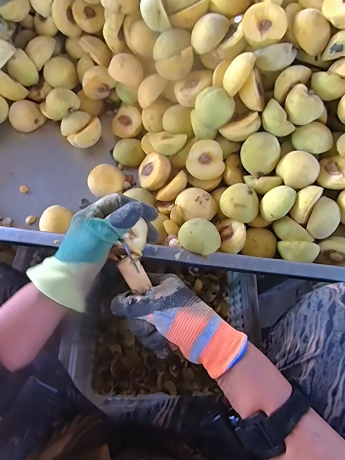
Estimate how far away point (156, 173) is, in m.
0.488
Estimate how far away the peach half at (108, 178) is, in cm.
51.0
